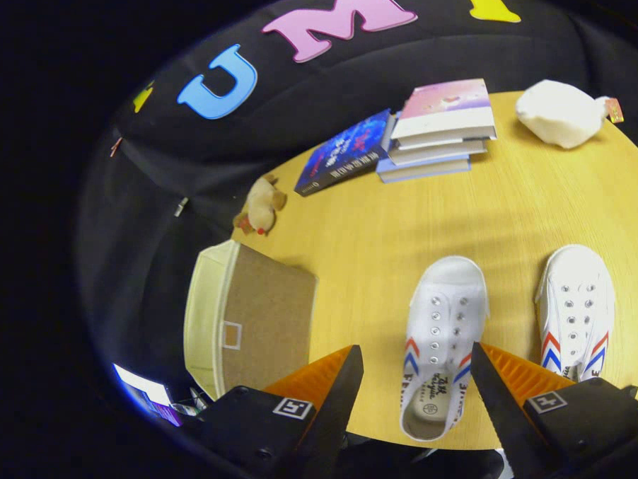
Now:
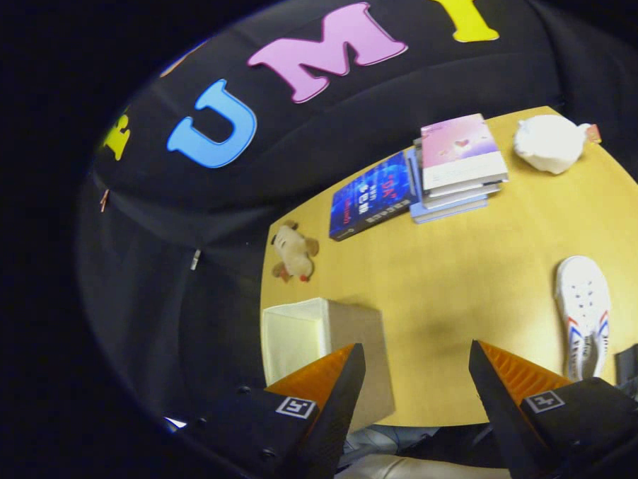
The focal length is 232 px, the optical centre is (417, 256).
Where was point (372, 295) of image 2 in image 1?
[315, 258]
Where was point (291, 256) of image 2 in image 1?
[256, 207]
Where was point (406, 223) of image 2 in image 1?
[373, 182]
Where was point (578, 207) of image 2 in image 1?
[587, 187]
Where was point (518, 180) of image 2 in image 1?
[516, 149]
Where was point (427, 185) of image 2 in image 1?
[396, 134]
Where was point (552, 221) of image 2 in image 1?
[549, 198]
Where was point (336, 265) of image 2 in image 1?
[294, 222]
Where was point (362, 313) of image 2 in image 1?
[288, 272]
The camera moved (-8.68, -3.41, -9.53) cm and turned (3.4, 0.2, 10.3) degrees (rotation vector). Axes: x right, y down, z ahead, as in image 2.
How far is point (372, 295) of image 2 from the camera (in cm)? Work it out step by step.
Match in image 1: (315, 258)
Lens distortion: too large to triangulate
Estimated depth: about 50.1 cm
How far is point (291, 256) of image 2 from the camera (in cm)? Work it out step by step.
Match in image 1: (256, 207)
Lens distortion: too large to triangulate
Estimated depth: about 59.2 cm
